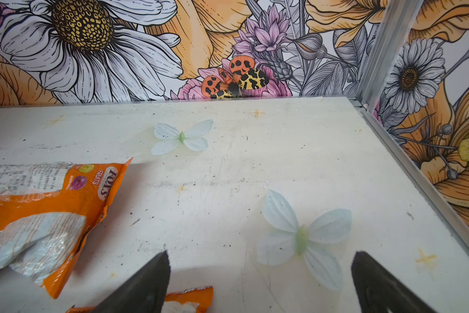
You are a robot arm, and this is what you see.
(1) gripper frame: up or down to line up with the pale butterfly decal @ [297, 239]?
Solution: Down
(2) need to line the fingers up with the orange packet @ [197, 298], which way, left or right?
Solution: Left
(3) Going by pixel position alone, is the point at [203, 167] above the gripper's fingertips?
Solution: Yes
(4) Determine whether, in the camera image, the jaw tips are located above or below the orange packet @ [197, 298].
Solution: Above
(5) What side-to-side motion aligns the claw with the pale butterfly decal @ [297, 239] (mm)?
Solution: Right by 40 mm
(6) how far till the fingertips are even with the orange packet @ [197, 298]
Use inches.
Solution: ~1.2 in
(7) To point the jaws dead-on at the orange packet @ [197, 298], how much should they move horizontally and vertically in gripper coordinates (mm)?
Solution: Left by 54 mm / down by 87 mm
